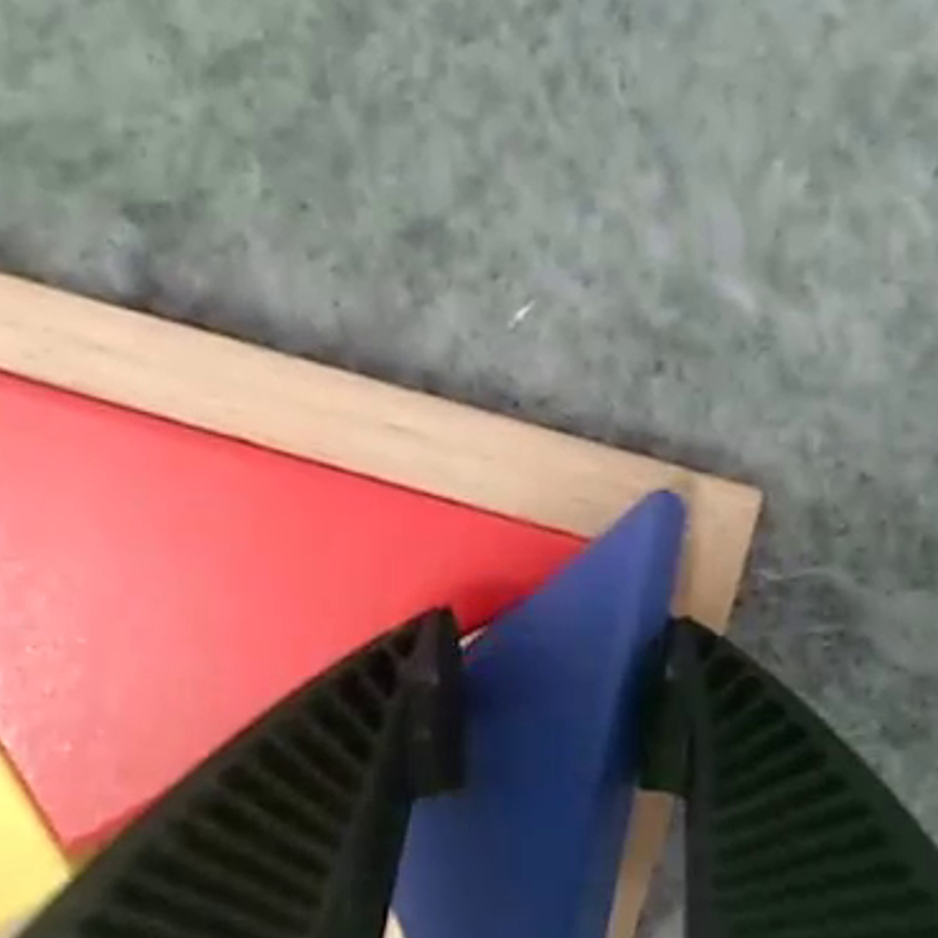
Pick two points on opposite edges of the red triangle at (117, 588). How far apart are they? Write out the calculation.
Actual span: about 4.6 cm
Edges: (51, 822), (166, 421)
Span in the image = sqrt((166 - 51)^2 + (822 - 421)^2) = 417 px
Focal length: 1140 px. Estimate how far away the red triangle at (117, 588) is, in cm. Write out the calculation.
Depth = focal length * actual span / span in the image = 1140 * 4.6 / 417 = 12.6 cm
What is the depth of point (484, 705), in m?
0.122
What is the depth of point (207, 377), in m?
0.122
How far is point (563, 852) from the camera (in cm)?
11.0
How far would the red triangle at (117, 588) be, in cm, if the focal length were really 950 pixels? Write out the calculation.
Depth = focal length * actual span / span in the image = 950 * 4.6 / 417 = 10.5 cm
